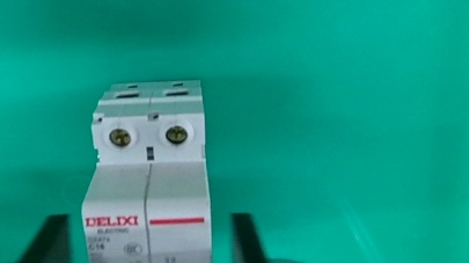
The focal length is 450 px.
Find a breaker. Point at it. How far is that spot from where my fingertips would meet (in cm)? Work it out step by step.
Where the fingertips would meet: at (149, 234), depth ≈ 16.4 cm
Breaker: at (146, 203), depth ≈ 12.5 cm
Ahead = object depth - fingertip depth = 12.5 - 16.4 = -3.9 cm
Right of the fingertips ≈ 0.2 cm
Down from the fingertips ≈ -2.3 cm
Distance = sqrt(ahead^2 + right^2 + down^2) = sqrt((-3.9)^2 + 0.2^2 + (-2.3)^2) = 4.5 cm
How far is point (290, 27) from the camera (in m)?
0.172
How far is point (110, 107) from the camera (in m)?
0.149
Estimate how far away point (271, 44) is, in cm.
17.4
